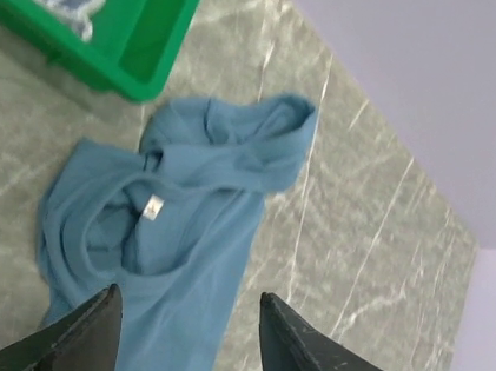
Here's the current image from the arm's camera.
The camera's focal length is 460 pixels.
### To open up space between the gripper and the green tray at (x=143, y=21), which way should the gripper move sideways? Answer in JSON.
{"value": "right"}

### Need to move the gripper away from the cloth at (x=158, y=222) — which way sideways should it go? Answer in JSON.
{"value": "right"}

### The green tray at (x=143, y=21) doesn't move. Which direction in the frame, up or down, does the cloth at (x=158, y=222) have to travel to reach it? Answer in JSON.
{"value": "up"}

